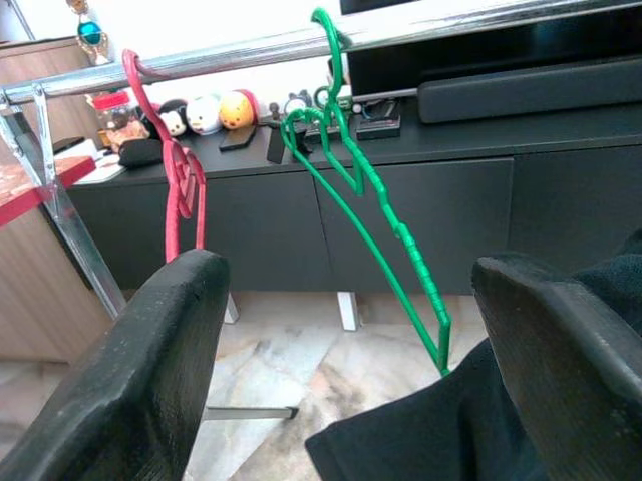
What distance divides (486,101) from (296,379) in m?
0.813

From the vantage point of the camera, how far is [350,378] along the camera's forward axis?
105.7cm

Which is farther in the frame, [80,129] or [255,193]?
[80,129]

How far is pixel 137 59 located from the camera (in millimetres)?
331

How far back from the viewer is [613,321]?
65 mm

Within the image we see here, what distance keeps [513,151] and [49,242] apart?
1.173 meters

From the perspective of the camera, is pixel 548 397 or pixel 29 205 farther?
pixel 29 205

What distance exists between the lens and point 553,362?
0.226 ft

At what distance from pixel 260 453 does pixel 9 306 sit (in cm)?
77.1

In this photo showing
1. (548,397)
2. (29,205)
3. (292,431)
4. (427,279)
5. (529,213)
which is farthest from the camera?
(292,431)

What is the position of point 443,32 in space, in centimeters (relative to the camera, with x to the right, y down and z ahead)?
(7.2, -12.5, 24.4)

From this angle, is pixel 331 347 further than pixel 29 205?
Yes

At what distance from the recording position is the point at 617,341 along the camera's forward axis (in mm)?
61

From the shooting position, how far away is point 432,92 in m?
0.856

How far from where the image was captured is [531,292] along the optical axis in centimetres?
7.5

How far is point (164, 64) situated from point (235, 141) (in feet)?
2.382

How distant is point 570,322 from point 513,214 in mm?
803

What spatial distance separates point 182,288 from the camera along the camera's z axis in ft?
0.240

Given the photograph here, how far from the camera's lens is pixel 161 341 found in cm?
6.2

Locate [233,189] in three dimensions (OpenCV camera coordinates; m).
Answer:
(-0.203, -0.111, 0.910)

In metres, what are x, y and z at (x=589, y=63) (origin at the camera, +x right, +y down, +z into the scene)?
(0.526, -0.349, 0.803)

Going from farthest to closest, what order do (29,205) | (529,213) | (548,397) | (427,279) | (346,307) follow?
(346,307), (529,213), (29,205), (427,279), (548,397)

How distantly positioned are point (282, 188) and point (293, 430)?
1.861 feet
